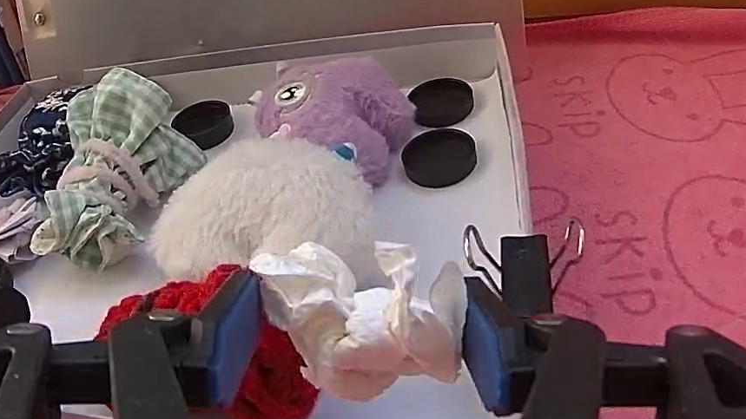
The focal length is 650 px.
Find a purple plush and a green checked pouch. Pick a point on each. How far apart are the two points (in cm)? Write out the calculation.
Purple plush: at (328, 109), depth ≈ 28.3 cm
Green checked pouch: at (112, 161), depth ≈ 27.5 cm
Gap across the image ≈ 10.0 cm
Depth gap = 28.3 - 27.5 = 0.8 cm
Total distance = √(gap across the image² + depth gap²) = √(10.0² + 0.8²) = 10.0 cm
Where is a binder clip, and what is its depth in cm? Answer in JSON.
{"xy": [525, 258], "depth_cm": 19.2}
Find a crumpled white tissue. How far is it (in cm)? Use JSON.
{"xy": [364, 318], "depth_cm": 12.2}
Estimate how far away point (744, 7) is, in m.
0.335
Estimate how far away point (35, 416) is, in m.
0.067
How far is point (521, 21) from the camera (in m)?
0.327
